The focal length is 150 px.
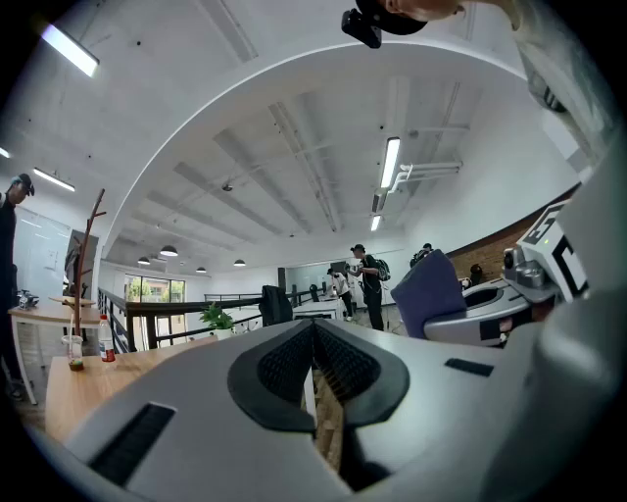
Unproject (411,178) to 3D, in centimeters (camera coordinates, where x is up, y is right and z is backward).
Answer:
(134.5, 194.6, -240.8)

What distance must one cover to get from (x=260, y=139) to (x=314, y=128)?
100.3 cm

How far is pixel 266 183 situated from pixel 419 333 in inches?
151.12

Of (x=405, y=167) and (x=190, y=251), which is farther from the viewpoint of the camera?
(x=190, y=251)

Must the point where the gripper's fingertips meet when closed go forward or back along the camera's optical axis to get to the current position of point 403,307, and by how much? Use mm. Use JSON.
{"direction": "forward", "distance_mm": 39}

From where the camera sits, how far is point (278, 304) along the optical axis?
1.746 m

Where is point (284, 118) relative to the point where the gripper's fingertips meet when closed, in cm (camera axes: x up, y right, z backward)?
(192.2, -40.0, -159.7)

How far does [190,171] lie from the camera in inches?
102.52

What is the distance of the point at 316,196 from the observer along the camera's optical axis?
12.151 feet

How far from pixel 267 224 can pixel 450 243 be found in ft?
19.119

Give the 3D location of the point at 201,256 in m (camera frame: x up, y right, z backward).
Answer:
(-0.421, -5.484, -6.353)

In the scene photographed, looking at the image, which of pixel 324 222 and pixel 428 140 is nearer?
pixel 428 140

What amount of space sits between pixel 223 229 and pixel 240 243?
1.380 m

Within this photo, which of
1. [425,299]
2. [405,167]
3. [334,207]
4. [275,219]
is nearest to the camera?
[425,299]

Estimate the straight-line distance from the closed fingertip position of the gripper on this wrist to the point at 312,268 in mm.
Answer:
5998

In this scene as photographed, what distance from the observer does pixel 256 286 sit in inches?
231.57

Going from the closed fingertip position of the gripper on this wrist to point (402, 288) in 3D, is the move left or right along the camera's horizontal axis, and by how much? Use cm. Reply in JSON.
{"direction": "right", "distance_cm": 9.8}

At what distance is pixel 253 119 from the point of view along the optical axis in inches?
71.98

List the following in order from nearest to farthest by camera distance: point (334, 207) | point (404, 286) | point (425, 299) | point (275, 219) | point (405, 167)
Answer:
point (425, 299) < point (404, 286) < point (405, 167) < point (334, 207) < point (275, 219)

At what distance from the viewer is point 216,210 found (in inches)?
163.79

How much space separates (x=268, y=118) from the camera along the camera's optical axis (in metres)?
1.849

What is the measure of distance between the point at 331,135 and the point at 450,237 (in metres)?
3.515

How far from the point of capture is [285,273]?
6046 mm

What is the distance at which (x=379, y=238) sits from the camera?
5769mm

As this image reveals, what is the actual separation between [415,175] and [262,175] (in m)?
3.275

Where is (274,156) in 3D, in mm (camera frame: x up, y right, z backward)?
(1840, -744, -2652)

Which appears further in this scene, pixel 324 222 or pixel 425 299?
pixel 324 222
